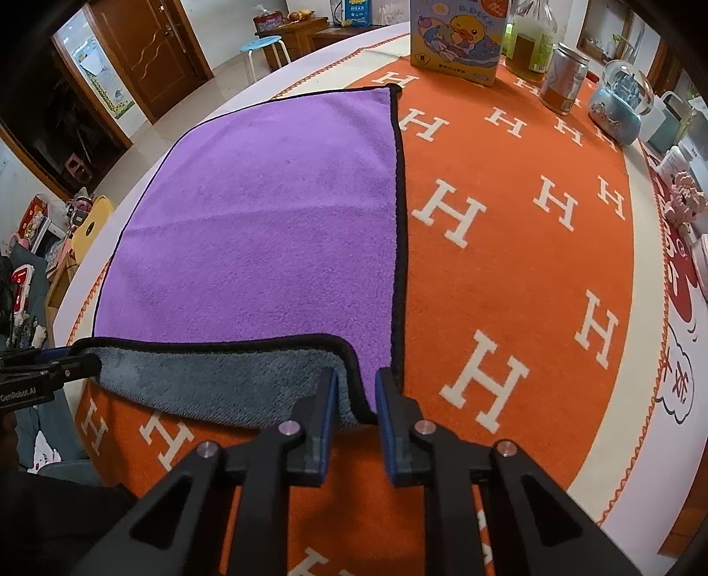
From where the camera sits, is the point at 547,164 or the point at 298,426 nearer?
the point at 298,426

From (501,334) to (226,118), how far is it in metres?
0.368

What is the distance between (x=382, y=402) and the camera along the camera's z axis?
0.097 m

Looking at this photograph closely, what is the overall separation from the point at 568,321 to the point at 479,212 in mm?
104

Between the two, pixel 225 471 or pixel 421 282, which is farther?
pixel 421 282

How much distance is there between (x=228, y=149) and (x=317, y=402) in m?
0.263

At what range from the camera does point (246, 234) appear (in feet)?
0.605

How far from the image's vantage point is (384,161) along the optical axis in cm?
19.5

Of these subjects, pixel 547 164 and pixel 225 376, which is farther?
pixel 547 164

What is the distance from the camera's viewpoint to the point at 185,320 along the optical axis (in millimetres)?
167

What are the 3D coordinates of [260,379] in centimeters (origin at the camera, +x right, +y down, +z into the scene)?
(-5.3, 4.2, 14.1)

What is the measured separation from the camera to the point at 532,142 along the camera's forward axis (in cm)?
20.5

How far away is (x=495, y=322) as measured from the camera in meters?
0.153

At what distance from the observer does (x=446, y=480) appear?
2.19 inches

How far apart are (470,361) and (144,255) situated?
0.911 feet

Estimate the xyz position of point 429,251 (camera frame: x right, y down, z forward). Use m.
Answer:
(0.049, -0.035, 0.172)

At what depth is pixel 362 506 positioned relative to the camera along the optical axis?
125 mm
